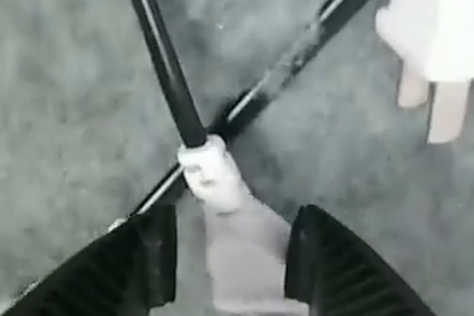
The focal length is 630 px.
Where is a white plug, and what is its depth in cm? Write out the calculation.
Location: (247, 268)
Endpoints: (207, 236), (282, 217)
Size in the image = sqrt((282 - 207)^2 + (236 - 217)^2) = 77 px
Actual size: about 1.7 cm
Depth = focal length * actual size / size in the image = 630 * 1.7 / 77 = 13.9 cm
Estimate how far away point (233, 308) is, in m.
0.145
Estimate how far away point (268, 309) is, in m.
0.146
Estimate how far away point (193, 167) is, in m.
0.125
